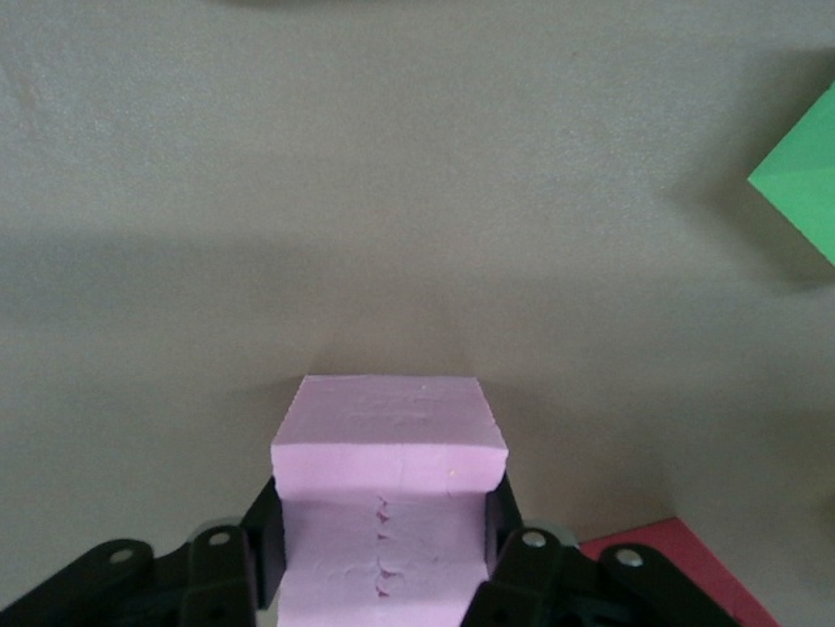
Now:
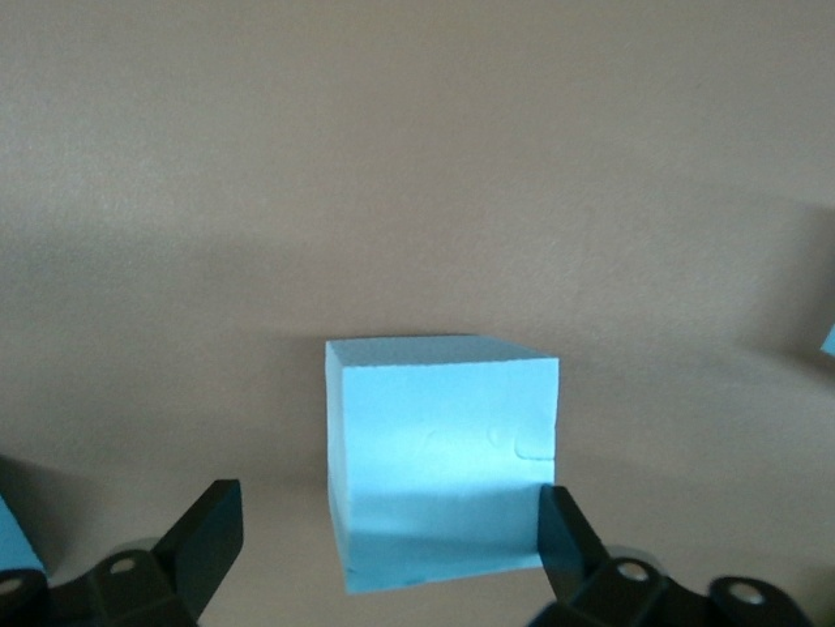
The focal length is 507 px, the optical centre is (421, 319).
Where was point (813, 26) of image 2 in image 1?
out of view
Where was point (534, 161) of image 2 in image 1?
out of view
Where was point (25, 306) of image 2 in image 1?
out of view
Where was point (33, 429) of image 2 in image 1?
out of view
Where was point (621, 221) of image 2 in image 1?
out of view
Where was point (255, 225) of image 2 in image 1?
out of view
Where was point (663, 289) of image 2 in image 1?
out of view
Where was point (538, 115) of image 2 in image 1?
out of view
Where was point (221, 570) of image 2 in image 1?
on the gripper
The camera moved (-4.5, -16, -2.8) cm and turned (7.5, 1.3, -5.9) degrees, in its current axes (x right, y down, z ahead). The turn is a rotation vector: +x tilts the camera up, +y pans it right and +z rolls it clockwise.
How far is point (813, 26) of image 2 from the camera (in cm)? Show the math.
In image 1: out of view, so can't triangulate
Depth ≈ 19.3 cm
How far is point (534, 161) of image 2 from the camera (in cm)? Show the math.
In image 1: out of view, so can't triangulate
Depth ≈ 19.0 cm
